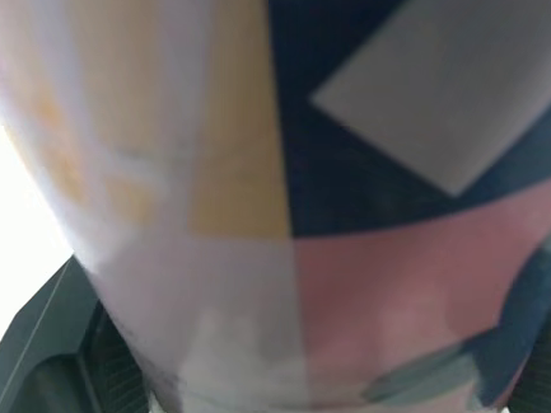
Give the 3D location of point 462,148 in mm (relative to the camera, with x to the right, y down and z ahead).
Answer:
(16, -5, 44)

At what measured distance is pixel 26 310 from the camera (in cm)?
6.4

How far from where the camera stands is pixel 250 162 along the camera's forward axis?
0.044 metres

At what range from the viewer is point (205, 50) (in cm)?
3.9

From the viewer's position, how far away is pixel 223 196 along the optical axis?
0.154ft

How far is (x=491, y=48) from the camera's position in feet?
0.129

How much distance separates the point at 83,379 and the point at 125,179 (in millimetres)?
27

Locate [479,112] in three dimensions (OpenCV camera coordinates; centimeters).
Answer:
(1.7, -0.8, 4.2)

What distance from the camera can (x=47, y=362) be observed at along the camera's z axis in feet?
0.191

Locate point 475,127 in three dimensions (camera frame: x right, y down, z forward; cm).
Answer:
(1.7, -0.7, 4.3)

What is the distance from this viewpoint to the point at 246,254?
0.051 metres

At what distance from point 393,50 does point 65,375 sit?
0.169 feet

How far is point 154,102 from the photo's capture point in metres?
0.042

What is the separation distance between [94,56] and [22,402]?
4.0 cm

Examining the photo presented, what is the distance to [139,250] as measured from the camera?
0.055m

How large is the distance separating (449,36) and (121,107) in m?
0.028
